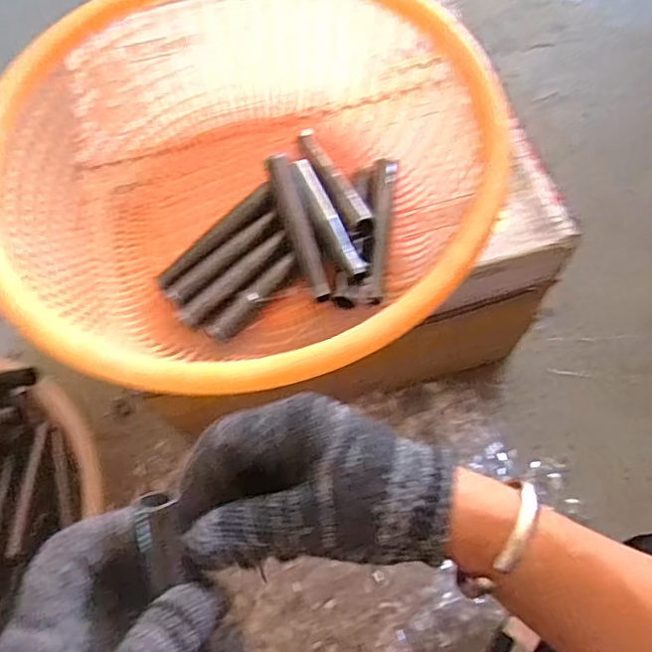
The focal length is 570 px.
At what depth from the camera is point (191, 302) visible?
485mm

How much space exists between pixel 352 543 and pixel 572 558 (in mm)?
96

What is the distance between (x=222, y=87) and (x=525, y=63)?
630 mm

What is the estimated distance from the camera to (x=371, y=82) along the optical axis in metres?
0.562

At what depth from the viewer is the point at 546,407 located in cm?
75.1

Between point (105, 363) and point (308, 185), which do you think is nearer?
point (105, 363)

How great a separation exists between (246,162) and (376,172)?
0.439 feet

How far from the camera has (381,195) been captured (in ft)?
1.713

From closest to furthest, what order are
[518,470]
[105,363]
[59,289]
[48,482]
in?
[105,363] < [59,289] < [48,482] < [518,470]

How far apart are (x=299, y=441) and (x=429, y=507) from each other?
63 mm

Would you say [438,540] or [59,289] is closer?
[438,540]

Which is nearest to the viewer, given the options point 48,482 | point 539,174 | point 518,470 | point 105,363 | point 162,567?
point 162,567

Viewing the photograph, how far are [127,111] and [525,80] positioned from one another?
2.334 ft

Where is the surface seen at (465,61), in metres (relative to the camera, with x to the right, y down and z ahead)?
(0.110, -0.208, 0.445)

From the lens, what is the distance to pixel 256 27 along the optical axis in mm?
547

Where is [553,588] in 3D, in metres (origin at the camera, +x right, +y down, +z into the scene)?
(0.100, 0.116, 0.250)

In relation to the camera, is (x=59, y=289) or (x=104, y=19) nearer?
(x=59, y=289)

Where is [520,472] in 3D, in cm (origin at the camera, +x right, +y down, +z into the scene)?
(24.1, 18.2, 70.2)

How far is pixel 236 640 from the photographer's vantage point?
0.798 feet

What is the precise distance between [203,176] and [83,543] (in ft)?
1.380

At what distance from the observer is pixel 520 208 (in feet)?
1.763

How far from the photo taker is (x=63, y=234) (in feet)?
1.619

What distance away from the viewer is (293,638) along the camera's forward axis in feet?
2.017
